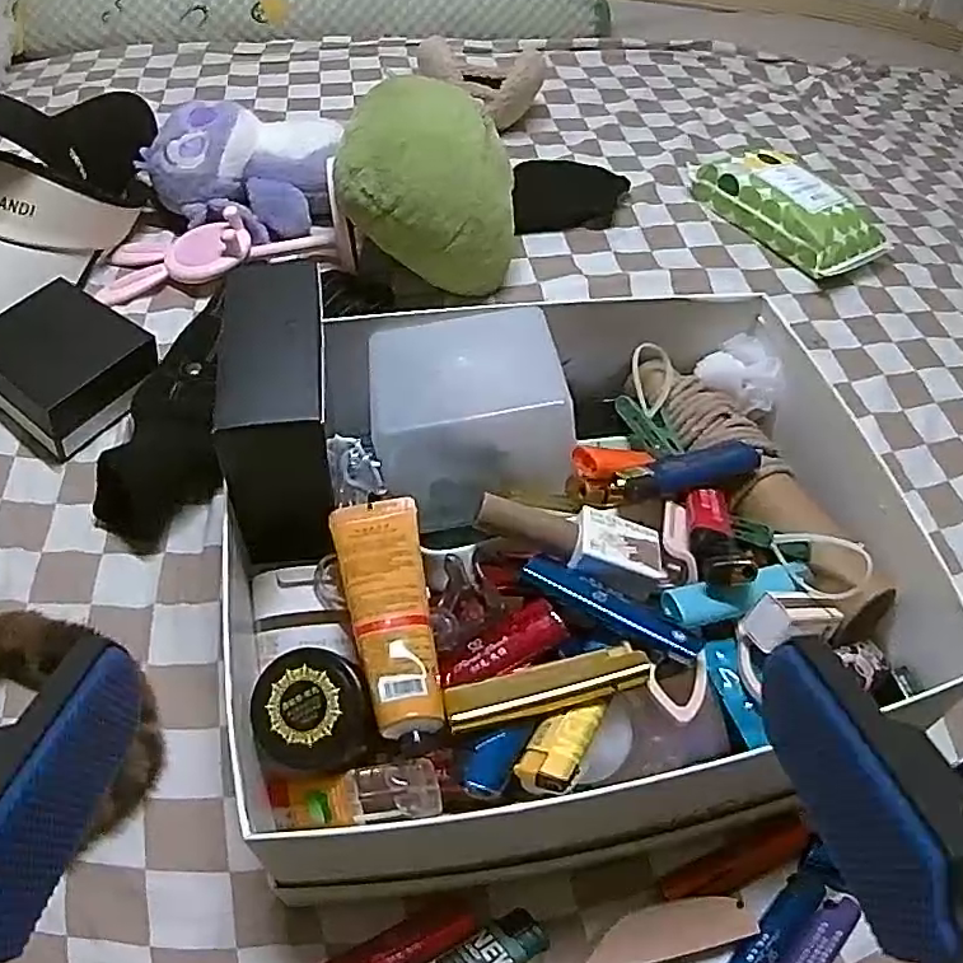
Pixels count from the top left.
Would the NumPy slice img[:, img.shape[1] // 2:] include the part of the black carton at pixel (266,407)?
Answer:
no
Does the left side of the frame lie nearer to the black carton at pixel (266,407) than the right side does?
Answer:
yes
